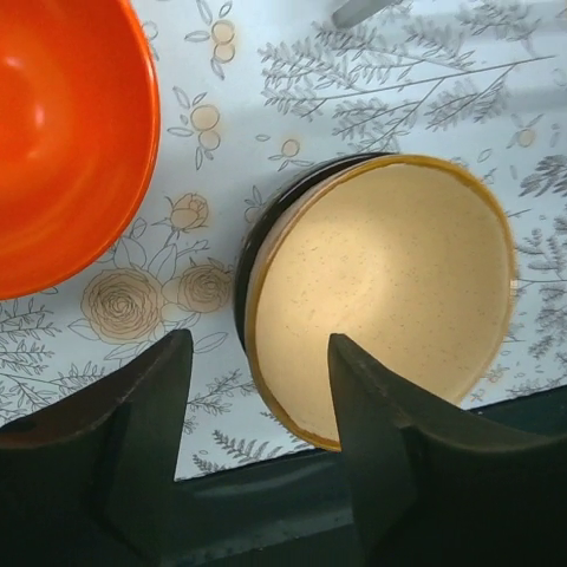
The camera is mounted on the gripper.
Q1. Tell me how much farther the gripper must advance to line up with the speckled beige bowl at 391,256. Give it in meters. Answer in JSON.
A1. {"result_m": 0.069}

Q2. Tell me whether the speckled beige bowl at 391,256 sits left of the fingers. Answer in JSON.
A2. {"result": false}

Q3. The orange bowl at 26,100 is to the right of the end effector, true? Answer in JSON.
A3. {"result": false}

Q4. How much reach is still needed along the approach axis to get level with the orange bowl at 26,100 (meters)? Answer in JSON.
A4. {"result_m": 0.061}

